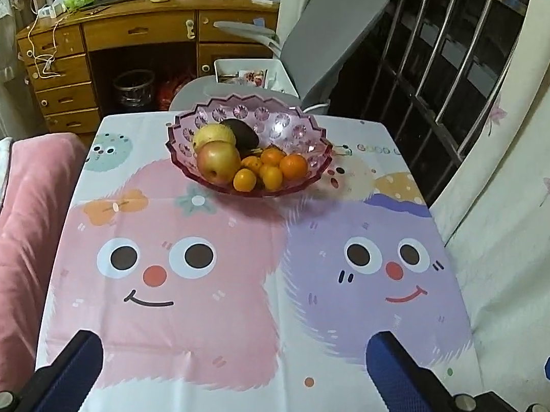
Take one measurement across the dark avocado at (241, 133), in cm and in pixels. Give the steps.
Physical size ≈ 6.8 cm
Edges: (232, 118), (252, 150)
Apparent size = √((252 - 232)² + (150 - 118)²) = 38 px
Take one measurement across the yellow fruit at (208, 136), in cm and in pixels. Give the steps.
Physical size ≈ 6.9 cm
Edges: (192, 138), (234, 134)
Apparent size = √((234 - 192)² + (138 - 134)²) = 42 px
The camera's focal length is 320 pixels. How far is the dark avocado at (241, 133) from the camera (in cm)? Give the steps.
Depth = focal length · physical size / apparent size = 320 · 6.8 / 38 = 57.3 cm
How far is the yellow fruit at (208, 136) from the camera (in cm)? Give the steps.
Depth = focal length · physical size / apparent size = 320 · 6.9 / 42 = 52.6 cm
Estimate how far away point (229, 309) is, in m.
0.414
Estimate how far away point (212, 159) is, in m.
0.435
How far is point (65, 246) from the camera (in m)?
0.454
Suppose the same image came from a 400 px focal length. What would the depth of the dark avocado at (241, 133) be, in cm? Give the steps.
Depth = focal length · physical size / apparent size = 400 · 6.8 / 38 = 71.6 cm
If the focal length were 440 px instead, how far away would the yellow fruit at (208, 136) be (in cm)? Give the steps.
Depth = focal length · physical size / apparent size = 440 · 6.9 / 42 = 72.3 cm
